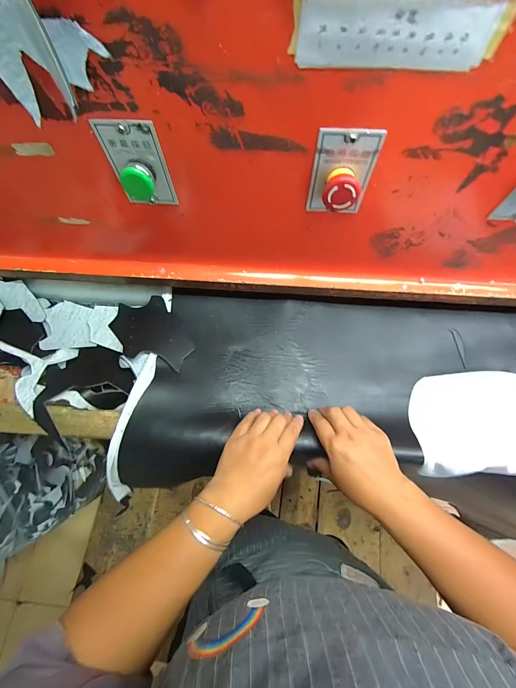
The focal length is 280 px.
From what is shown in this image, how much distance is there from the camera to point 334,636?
0.178 metres

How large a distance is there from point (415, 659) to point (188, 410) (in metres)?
0.323

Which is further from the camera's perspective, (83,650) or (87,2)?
(83,650)

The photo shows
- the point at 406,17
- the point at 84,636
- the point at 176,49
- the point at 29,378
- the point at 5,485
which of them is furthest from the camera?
the point at 5,485

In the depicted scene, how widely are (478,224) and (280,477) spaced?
15.28 inches

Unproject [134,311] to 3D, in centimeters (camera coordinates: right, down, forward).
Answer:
(-21.3, -5.6, 48.4)

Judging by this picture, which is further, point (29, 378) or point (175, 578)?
point (29, 378)

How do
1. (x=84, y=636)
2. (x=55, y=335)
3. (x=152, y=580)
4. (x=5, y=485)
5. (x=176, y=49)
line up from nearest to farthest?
(x=176, y=49), (x=84, y=636), (x=152, y=580), (x=55, y=335), (x=5, y=485)

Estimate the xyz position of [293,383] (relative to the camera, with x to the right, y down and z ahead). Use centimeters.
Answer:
(5.6, 6.2, 43.8)

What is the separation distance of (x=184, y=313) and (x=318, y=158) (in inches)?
12.35

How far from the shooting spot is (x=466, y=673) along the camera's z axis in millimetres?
165

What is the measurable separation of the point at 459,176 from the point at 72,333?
23.17 inches

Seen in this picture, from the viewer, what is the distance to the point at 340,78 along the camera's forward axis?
0.717 ft

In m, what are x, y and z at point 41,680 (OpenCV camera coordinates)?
(-0.157, 0.244, 0.203)

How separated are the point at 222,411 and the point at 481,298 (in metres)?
0.441

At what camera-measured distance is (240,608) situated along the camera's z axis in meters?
0.215

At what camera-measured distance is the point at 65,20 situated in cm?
19.6

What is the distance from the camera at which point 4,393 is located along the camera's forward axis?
0.450 meters

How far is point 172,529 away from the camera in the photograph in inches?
12.05

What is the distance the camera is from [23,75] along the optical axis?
0.707 ft

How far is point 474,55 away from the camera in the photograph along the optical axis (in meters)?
0.202

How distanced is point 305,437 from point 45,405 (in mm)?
370

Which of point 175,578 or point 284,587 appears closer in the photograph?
point 284,587
